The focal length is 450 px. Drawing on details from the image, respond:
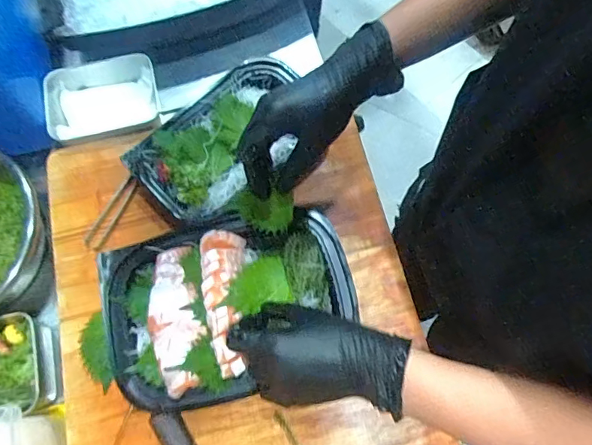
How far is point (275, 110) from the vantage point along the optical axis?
39.1 centimetres

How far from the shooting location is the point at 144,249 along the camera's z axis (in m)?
0.476

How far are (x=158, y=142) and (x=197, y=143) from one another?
4.5cm

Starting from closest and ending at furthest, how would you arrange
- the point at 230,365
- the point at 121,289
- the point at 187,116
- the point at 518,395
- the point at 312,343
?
the point at 518,395 < the point at 312,343 < the point at 230,365 < the point at 121,289 < the point at 187,116

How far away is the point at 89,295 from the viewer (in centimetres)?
48.6

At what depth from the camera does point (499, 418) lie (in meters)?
0.321

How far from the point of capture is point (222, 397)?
0.432 m

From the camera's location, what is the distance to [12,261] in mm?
496

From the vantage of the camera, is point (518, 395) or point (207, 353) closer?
point (518, 395)

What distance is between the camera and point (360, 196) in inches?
20.62

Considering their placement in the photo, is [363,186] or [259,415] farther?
[363,186]

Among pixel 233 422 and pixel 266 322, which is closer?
pixel 266 322

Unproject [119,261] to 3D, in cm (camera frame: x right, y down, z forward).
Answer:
(-18.6, 4.1, 47.1)

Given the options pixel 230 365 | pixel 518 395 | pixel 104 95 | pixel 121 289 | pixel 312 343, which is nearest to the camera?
pixel 518 395

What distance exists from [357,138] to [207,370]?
31.2 cm

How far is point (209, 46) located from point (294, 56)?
12.8 centimetres

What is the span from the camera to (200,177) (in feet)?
1.653

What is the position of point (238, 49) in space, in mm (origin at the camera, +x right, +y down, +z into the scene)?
(-84, -253, 652)

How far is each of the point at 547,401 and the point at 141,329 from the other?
1.209 feet

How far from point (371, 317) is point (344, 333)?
104mm

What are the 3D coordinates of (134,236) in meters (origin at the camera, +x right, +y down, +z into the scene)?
(-0.187, 0.016, 0.513)

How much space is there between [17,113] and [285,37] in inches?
15.13

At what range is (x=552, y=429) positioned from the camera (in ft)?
0.976
